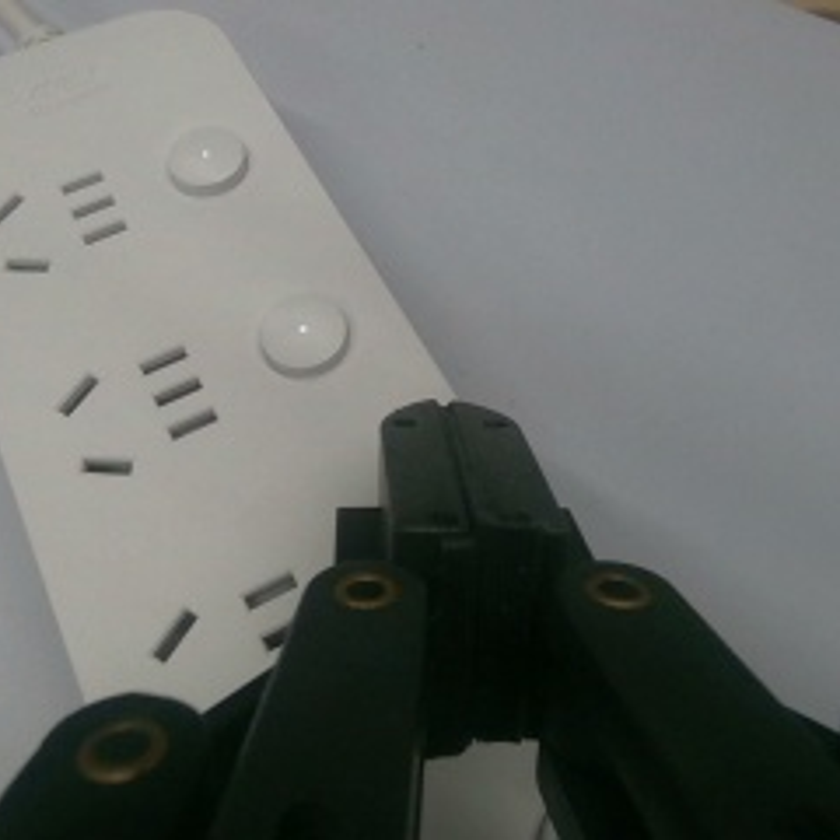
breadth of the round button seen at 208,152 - 1.4 centimetres
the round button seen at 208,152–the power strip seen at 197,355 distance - 4.1 centimetres
